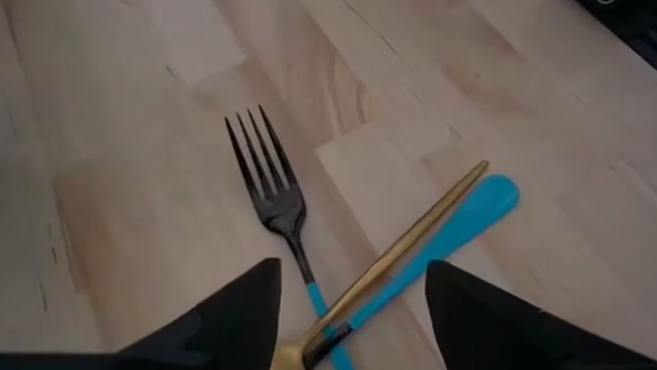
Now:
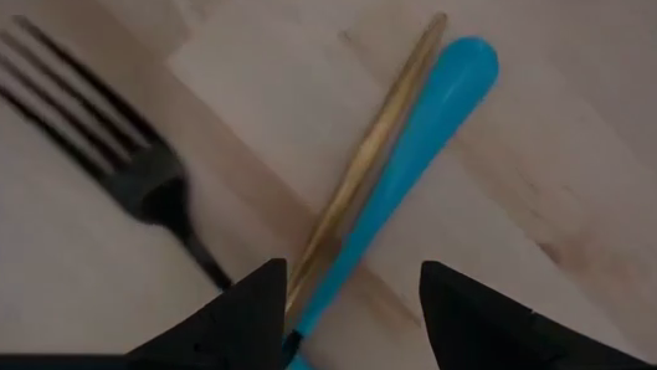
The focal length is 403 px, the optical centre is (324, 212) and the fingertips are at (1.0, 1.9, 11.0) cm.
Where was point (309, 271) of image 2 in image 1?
[365, 290]
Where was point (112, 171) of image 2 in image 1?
[263, 197]
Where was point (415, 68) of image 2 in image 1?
[463, 185]
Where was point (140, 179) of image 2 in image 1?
[276, 205]
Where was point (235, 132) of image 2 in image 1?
[342, 196]
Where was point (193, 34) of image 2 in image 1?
[334, 139]
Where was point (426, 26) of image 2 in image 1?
[475, 165]
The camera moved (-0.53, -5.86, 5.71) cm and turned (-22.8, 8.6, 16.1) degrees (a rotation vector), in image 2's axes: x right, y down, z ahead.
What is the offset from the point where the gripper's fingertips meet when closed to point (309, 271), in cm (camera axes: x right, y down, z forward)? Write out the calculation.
Same point in image 1: (365, 290)
Lens distortion: small
Corrected for the turn = (365, 290) rotated by (22.8, -8.6, -16.1) degrees = (302, 123)
Disparity in y = 123 − 271 = -148 px
Pixels from centre = 123 − 212 = -89 px
Depth = (focal length × move down − pixels from centre × move ahead) ÷ disparity = (403 × (-5.86) − (-89) × 5.71) ÷ (-148) = (-2361.58 − (-508.19)) ÷ (-148) = -1853.39 ÷ (-148) = 12.5 cm
Right of the camera = (x − centre x) × depth ÷ focal length = (309 − 324) × 12.5 ÷ 403 = -0.5 cm
Down from the camera = (y − centre y) × depth ÷ focal length = (271 − 212) × 12.5 ÷ 403 = 1.8 cm
Offset = (right, down, depth) − fingertips = (-0.5, 1.8, 12.5) − (1.0, 1.9, 11.0) = (-1.5, -0.1, 1.5) cm
Is that point where the fingertips would close? maybe
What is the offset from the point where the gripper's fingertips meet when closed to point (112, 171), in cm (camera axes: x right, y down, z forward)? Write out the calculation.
Same point in image 1: (263, 197)
Lens distortion: small
Corrected for the turn = (263, 197) rotated by (22.8, -8.6, -16.1) degrees = (164, 53)
Disparity in y = 53 − 171 = -118 px
Pixels from centre = 53 − 212 = -159 px
Depth = (focal length × move down − pixels from centre × move ahead) ÷ disparity = (403 × (-5.86) − (-159) × 5.71) ÷ (-118) = (-2361.58 − (-907.89)) ÷ (-118) = -1453.69 ÷ (-118) = 12.3 cm
Right of the camera = (x − centre x) × depth ÷ focal length = (112 − 324) × 12.3 ÷ 403 = -6.5 cm
Down from the camera = (y − centre y) × depth ÷ focal length = (171 − 212) × 12.3 ÷ 403 = -1.3 cm
Offset = (right, down, depth) − fingertips = (-6.5, -1.3, 12.3) − (1.0, 1.9, 11.0) = (-7.5, -3.2, 1.3) cm
Is that point where the fingertips would close? no
